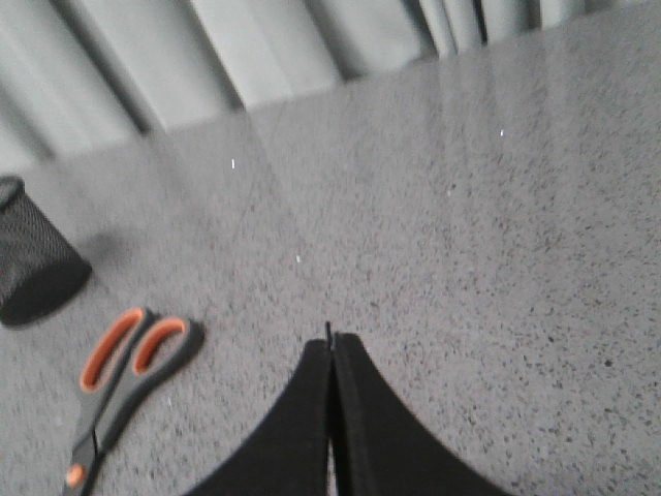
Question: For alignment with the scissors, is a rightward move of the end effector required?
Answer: no

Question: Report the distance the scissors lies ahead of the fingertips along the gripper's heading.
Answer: 159 mm

